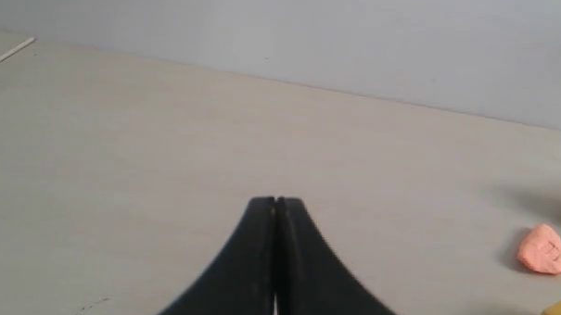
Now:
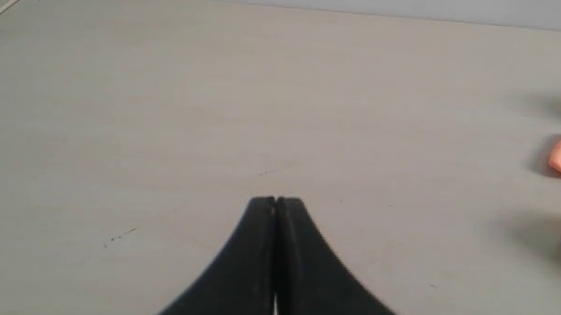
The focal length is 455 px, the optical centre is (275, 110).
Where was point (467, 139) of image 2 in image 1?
[441, 226]
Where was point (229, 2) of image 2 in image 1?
[220, 71]
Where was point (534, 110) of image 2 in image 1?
[505, 202]
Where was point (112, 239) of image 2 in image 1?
[83, 308]
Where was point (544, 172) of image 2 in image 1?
[513, 266]
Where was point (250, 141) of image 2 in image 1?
[231, 212]
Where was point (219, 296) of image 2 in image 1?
on the gripper
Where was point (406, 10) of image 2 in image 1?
[387, 94]
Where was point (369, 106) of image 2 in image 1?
[349, 185]
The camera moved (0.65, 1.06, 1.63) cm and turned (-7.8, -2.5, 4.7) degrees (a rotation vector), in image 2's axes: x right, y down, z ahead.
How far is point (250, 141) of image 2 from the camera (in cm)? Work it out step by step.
Match in image 1: (231, 212)
Lens distortion: small
Without the rotation = (231, 212) rotated by (7.8, 2.5, -4.7) degrees = (257, 151)
Shift in y = 151 - 141 = 10 px
Pixels from centre = 151 - 110 = 41 px
Depth = (focal length * move down - pixels from centre * move ahead) / shift = (455 * 1.06 - 41 * 1.63) / 10 = (482.3 - 66.83) / 10 = 415.47 / 10 = 41.5 cm
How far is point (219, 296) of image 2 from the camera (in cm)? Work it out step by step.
Match in image 1: it moves with the camera, so can't triangulate
Depth: about 7.2 cm
